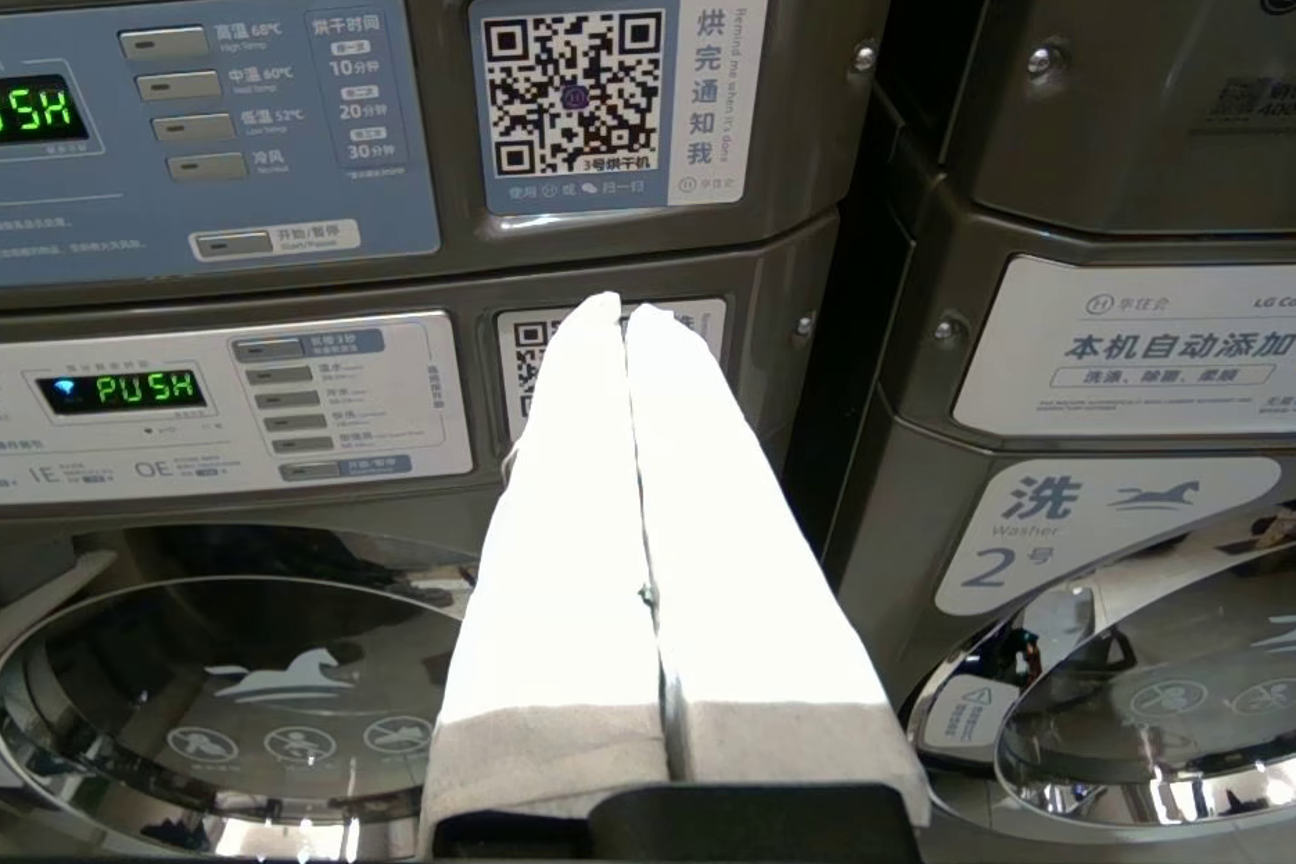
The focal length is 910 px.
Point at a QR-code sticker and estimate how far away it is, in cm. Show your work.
Position in the image: (573, 63)
Edges: (488, 98), (662, 89)
Apparent size = √((662 − 488)² + (98 − 89)²) = 174 px
Physical size ≈ 6.1 cm
Distance from the camera = focal length × physical size ÷ apparent size = 910 × 6.1 ÷ 174 = 31.9 cm
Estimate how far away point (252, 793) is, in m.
0.733
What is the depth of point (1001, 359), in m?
0.421
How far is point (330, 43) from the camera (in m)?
0.292
